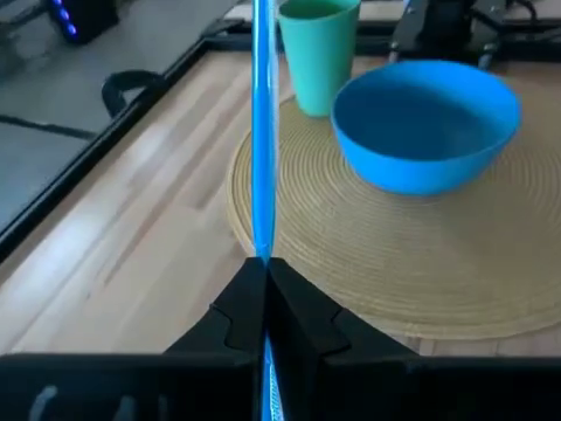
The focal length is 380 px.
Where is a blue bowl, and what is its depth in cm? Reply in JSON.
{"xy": [426, 115], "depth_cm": 38.5}
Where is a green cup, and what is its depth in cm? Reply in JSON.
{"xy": [317, 21], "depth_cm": 36.4}
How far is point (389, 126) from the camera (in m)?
0.393
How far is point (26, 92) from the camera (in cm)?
294.0
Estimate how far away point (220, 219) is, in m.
0.391
